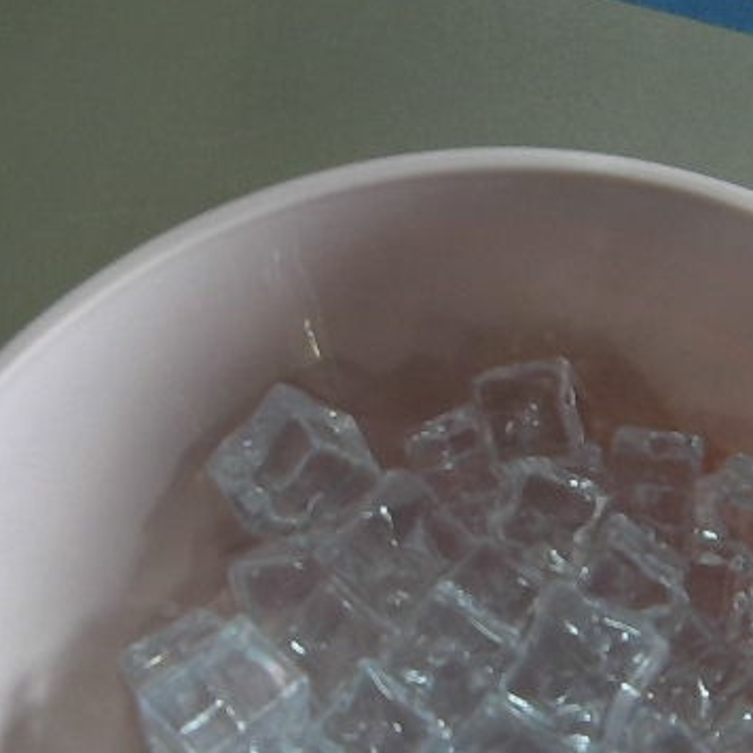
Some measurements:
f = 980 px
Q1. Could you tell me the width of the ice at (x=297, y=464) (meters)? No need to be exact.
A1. 0.03 m

